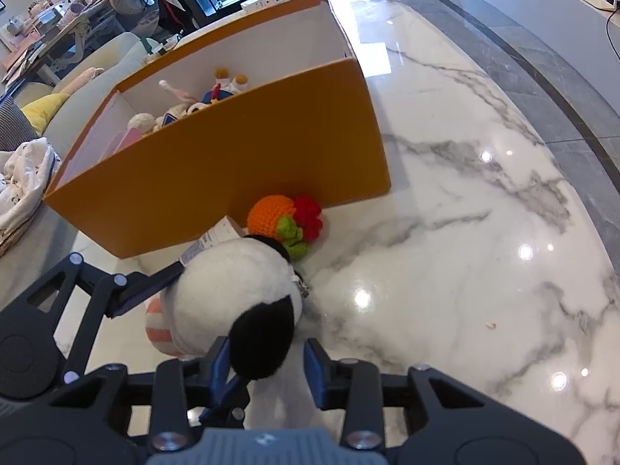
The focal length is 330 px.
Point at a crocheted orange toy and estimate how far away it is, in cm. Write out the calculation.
Location: (278, 217)
Edge pixels: (257, 202), (317, 237)
Span in pixels = √((317 - 257)² + (237 - 202)²) = 69 px
Actual span ≈ 5.2 cm
Depth = focal length · actual span / span in pixels = 330 · 5.2 / 69 = 24.9 cm
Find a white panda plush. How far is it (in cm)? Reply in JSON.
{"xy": [239, 290], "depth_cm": 17.7}
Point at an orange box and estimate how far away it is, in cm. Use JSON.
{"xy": [303, 131], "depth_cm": 20.4}
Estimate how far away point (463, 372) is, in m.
0.168
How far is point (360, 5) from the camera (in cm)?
47.7
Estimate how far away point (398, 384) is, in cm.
8.5
